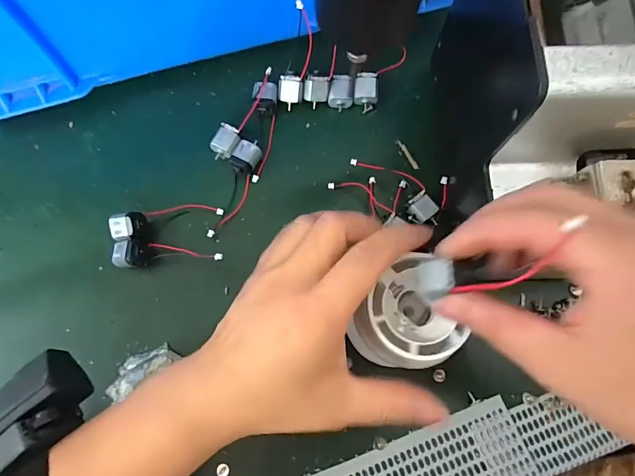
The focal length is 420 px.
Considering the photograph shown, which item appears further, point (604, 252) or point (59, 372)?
point (59, 372)

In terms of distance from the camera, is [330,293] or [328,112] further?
[328,112]

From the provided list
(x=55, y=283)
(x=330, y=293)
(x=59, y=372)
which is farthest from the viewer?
(x=55, y=283)

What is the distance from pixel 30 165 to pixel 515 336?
0.356 meters

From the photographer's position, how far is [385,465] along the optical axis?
0.877 ft

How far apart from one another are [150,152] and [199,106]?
56 mm

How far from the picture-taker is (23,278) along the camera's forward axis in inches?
12.02

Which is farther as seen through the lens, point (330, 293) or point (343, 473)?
point (343, 473)

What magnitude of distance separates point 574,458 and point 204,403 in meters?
0.236

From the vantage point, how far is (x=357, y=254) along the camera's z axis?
7.36 inches

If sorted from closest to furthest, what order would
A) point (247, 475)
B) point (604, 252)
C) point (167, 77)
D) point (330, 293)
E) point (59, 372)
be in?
point (604, 252) → point (330, 293) → point (59, 372) → point (247, 475) → point (167, 77)

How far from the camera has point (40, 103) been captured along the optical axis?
1.017 ft

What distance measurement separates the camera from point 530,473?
0.861 feet

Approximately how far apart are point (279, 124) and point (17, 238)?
0.220m

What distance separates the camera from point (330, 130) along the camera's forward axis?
13.31 inches

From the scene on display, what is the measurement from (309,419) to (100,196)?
238mm

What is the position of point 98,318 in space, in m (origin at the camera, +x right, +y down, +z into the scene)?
(-0.159, 0.059, 0.297)

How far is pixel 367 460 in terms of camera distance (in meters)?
0.269

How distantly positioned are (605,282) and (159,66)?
0.331 metres

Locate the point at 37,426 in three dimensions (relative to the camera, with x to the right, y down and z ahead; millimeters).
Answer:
(-137, 92, 198)

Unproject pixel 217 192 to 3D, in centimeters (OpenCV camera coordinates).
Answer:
(-7.7, -3.5, 32.0)

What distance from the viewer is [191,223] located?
0.312 metres

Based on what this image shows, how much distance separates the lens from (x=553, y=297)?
15.2cm
